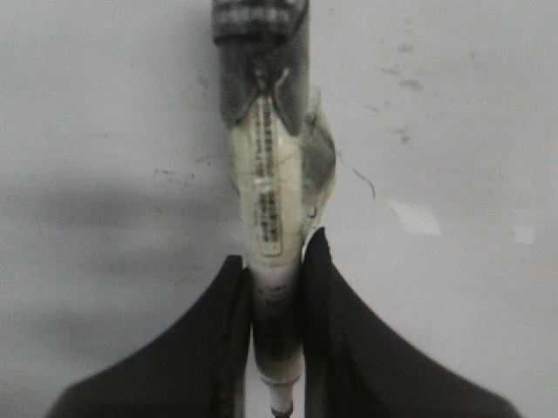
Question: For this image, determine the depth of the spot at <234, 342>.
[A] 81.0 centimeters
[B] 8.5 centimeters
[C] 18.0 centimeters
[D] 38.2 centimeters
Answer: [B] 8.5 centimeters

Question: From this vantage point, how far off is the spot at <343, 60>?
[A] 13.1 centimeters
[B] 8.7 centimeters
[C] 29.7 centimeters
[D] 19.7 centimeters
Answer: [A] 13.1 centimeters

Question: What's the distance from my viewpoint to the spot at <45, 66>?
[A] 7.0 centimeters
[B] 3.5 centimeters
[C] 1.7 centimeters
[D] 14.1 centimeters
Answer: [D] 14.1 centimeters

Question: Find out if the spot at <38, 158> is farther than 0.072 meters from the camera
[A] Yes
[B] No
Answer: [A] Yes

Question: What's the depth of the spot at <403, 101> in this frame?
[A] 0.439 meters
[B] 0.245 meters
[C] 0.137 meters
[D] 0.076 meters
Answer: [C] 0.137 meters

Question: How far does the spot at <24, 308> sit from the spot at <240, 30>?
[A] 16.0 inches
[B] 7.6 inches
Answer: [B] 7.6 inches

